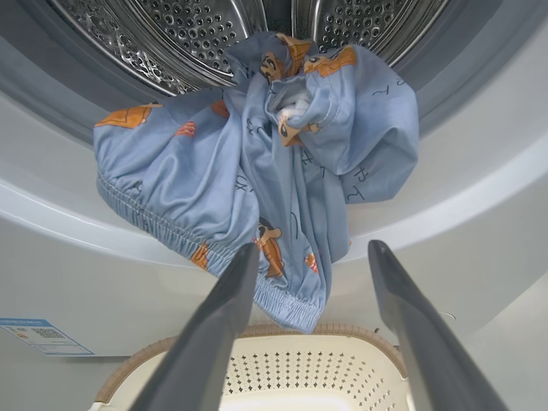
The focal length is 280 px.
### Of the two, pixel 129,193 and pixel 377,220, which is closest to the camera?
pixel 129,193

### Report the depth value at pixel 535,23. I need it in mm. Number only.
100

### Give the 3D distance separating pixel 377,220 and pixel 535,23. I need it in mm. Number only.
139

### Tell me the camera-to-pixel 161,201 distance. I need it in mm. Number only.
140

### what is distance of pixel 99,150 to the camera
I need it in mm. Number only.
150

